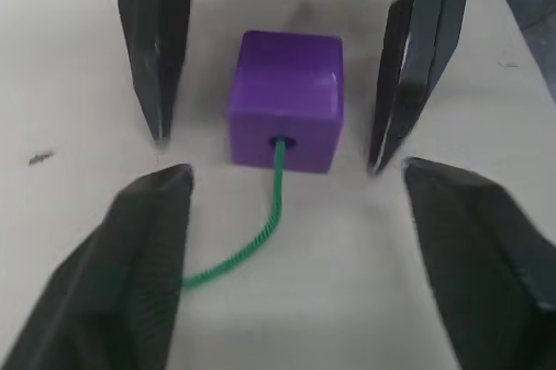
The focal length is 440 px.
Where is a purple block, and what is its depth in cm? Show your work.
Location: (288, 100)
Edges: (229, 97), (343, 105)
Size in the image = √((343 − 229)² + (105 − 97)²) = 114 px
True size ≈ 2.8 cm
Distance = focal length × true size ÷ size in the image = 440 × 2.8 ÷ 114 = 10.8 cm
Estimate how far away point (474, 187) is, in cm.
7.4
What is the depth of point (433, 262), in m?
0.083
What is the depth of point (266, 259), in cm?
10.7
